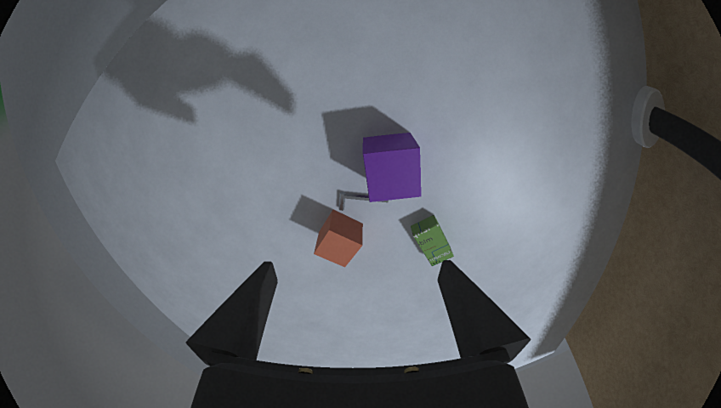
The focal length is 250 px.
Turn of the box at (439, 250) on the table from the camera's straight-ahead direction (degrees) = 33
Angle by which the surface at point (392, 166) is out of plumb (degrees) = 90
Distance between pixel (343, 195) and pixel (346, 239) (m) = 0.04
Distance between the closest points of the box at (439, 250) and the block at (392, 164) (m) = 0.05
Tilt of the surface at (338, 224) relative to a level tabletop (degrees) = 90
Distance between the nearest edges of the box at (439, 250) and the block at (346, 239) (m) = 0.05
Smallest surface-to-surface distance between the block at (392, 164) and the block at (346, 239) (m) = 0.05
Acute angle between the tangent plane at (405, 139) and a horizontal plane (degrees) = 90
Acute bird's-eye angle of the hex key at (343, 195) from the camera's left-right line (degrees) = 6
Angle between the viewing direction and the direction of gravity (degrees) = 32
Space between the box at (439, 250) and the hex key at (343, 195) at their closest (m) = 0.04
